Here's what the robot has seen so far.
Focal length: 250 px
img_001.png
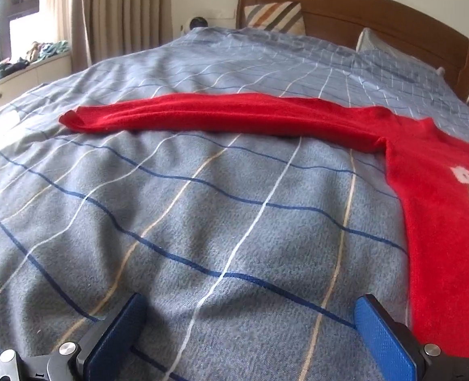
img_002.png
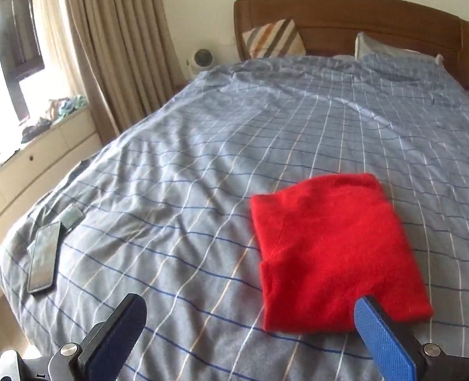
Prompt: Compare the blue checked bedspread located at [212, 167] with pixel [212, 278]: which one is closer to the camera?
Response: pixel [212, 278]

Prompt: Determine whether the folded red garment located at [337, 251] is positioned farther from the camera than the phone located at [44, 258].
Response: no

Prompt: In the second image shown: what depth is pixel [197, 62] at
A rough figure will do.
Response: 188 cm

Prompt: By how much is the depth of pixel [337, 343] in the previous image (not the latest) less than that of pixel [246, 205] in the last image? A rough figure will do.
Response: 31 cm

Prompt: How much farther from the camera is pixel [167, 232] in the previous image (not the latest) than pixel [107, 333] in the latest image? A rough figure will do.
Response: 5 cm

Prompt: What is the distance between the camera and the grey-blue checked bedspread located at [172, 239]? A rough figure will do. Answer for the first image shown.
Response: 12 cm

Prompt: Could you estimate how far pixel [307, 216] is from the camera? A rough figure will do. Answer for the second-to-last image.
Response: 14 cm

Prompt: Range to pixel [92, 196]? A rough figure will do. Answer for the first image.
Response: 14 cm

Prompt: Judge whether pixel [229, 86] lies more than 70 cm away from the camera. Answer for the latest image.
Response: yes

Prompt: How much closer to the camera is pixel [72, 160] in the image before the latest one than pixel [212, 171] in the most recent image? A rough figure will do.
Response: 30 cm

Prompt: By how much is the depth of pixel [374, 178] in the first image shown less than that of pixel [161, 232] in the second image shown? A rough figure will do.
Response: 20 cm

